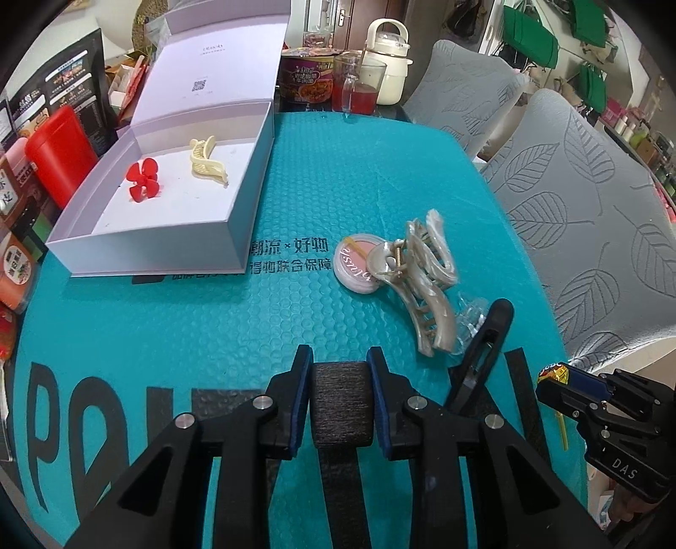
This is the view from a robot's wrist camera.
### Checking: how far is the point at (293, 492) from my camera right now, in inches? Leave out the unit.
4.8

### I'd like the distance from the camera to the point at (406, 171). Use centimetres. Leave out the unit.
28.8

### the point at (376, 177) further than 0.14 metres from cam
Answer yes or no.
yes

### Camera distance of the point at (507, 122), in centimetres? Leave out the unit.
41.8

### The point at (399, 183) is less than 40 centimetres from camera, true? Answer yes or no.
yes

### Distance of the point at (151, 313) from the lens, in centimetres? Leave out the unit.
17.1

